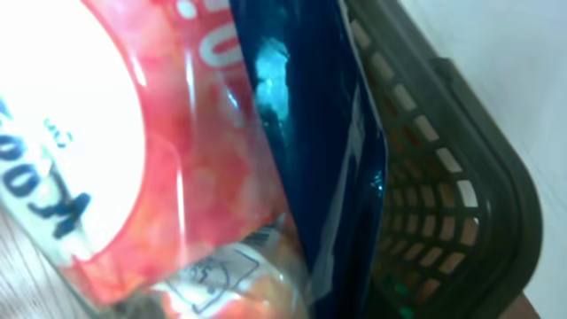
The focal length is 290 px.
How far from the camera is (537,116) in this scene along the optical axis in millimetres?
406

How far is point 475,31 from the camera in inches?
16.19

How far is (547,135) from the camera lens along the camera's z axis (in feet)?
1.32

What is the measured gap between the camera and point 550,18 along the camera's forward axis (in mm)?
398

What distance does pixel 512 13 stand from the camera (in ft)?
1.32

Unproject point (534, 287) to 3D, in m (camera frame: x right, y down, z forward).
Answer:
(0.469, 0.239, 0.527)

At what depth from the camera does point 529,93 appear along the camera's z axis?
1.333 feet

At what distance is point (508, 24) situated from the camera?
0.40m

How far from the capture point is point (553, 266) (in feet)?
1.55

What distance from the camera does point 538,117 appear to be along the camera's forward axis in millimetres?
406
